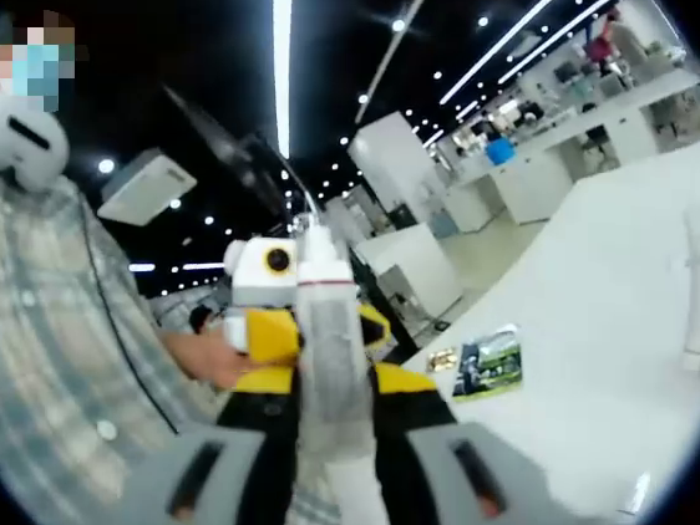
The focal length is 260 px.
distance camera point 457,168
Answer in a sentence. I'd say 3.25 m.
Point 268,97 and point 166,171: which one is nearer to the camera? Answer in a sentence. Point 166,171 is in front.
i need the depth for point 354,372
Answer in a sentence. Point 354,372 sits about 0.10 m away.
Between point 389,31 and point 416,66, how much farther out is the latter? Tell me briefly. Roughly 1.11 m farther from the camera.
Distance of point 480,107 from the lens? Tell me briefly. Somewhere near 4.79 m.
